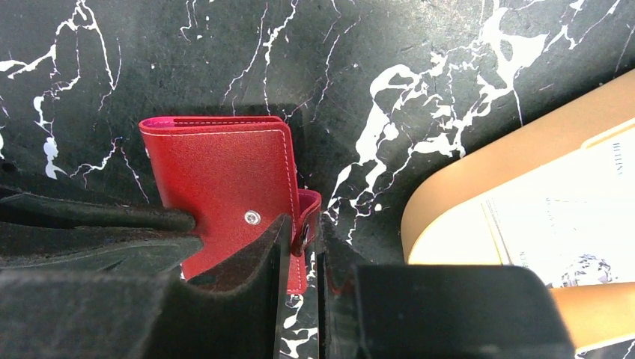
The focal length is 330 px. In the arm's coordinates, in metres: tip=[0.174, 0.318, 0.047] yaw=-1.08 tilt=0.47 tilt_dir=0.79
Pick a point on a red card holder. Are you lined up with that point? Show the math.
Red card holder: pixel (221, 157)
Spot straight below the gripper: (309, 195)
Offset right in the image ≈ -0.040 m
Offset up in the image ≈ 0.025 m
Image right, in the arm's axes = (cos(yaw), sin(yaw)) = (cos(-1.08), sin(-1.08)) = (0.471, -0.882)
Image up, in the arm's axes = (-sin(yaw), cos(yaw)) = (0.882, 0.471)
Move = offset right · image right + offset up · image up = -0.040 · (0.471, -0.882) + 0.025 · (0.882, 0.471) = (0.003, 0.047) m
Goal = tip + move = (0.174, 0.318) + (0.003, 0.047) = (0.177, 0.365) m
Distance to move = √(0.003² + 0.047²) = 0.047 m
Lined up (within 0.02 m)? 0.047 ≥ 0.02, so no
